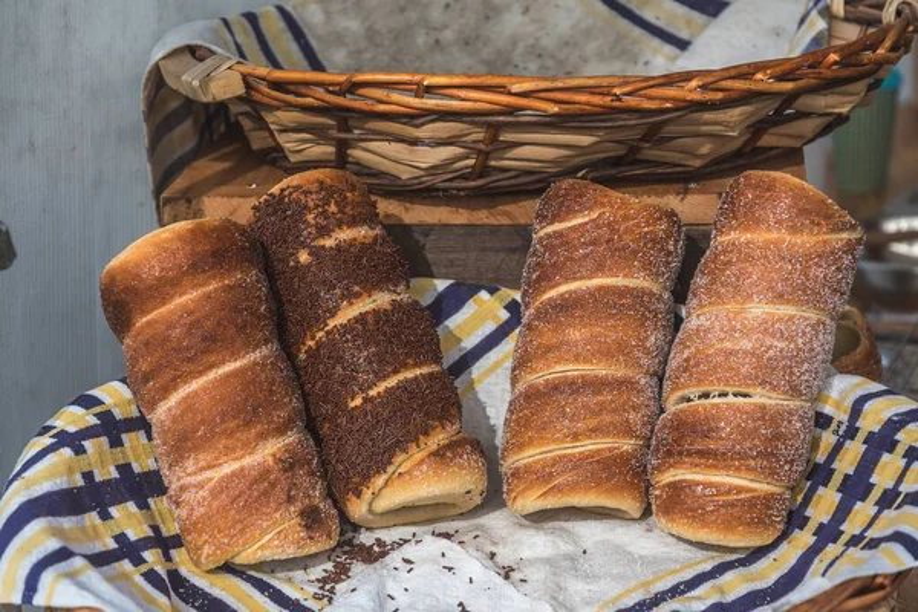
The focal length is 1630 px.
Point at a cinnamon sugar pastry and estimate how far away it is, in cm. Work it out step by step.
Position in the image: (751, 361)
Opposite edges: (706, 542), (797, 181)
Apparent span = sqrt((797 - 706)**2 + (542 - 181)**2) = 372 px
Physical span ~ 23.8 cm
Depth = focal length * physical span / apparent span = 1630 * 23.8 / 372 = 104.3 cm
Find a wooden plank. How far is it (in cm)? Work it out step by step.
Position in the image: (251, 178)
Opposite edges: (169, 192), (802, 173)
Apparent span = sqrt((802 - 169)**2 + (192 - 173)**2) = 633 px
Physical span ~ 46.9 cm
Depth = focal length * physical span / apparent span = 1630 * 46.9 / 633 = 120.8 cm
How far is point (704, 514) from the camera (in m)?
1.019
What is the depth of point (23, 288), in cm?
113.0
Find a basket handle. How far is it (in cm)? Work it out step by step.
Position in the image: (202, 77)
Opposite edges: (158, 65), (244, 87)
Apparent span = sqrt((244 - 158)**2 + (87 - 65)**2) = 89 px
Physical span ~ 6.1 cm
Depth = focal length * physical span / apparent span = 1630 * 6.1 / 89 = 111.7 cm
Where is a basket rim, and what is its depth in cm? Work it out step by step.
Position in the image: (574, 86)
Opposite edges: (201, 55), (904, 49)
Apparent span = sqrt((904 - 201)**2 + (55 - 49)**2) = 703 px
Physical span ~ 46.7 cm
Depth = focal length * physical span / apparent span = 1630 * 46.7 / 703 = 108.3 cm
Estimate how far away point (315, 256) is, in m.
1.075
